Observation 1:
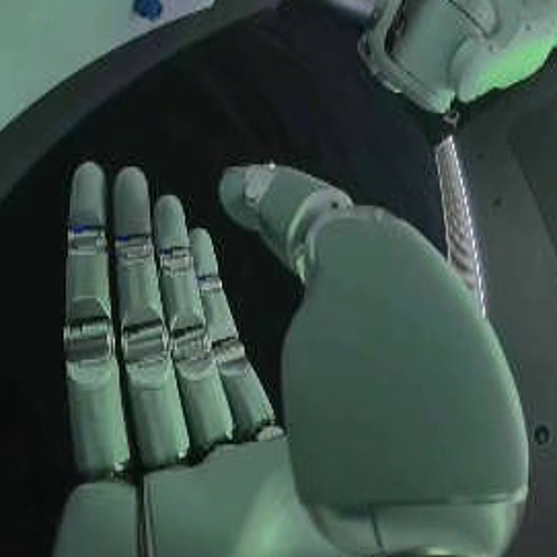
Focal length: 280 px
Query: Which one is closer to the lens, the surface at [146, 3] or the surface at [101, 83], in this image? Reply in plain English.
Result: Should be the surface at [146, 3].
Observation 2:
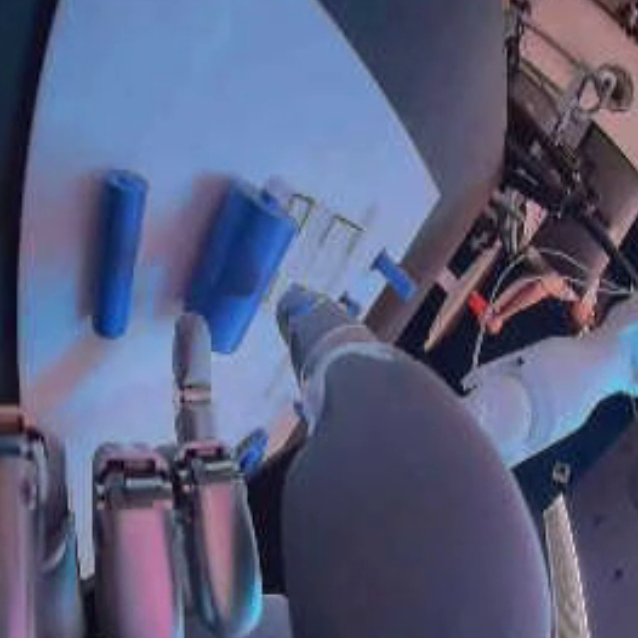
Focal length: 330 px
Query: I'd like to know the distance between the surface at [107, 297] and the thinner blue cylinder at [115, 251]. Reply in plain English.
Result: I'd say 16 mm.
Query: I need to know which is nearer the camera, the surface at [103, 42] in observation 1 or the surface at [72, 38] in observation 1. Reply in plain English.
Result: The surface at [72, 38] in observation 1 is the nearer one.
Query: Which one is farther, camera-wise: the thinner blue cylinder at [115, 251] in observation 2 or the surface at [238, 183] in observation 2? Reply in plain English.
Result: My answer is the surface at [238, 183] in observation 2.
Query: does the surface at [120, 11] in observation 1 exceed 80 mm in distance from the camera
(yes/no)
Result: Yes.
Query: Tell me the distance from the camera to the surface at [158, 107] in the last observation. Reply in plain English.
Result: Depth: 96 mm.
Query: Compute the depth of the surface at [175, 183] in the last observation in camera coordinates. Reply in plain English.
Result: Somewhere near 117 mm.
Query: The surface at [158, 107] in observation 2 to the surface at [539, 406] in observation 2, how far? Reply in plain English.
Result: Just about 470 mm.
